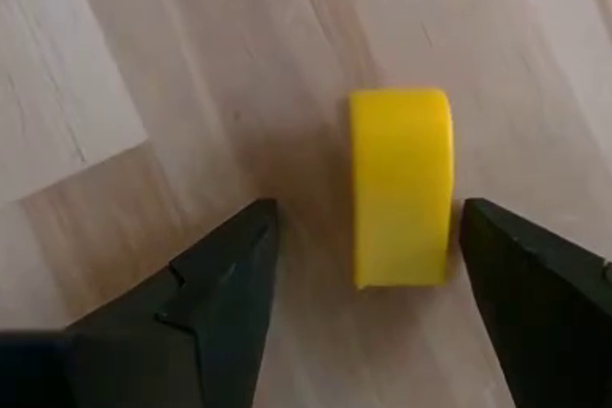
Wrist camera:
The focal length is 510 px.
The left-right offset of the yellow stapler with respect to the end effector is 0.2 centimetres to the right.
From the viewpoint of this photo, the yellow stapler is 9.0 centimetres away.
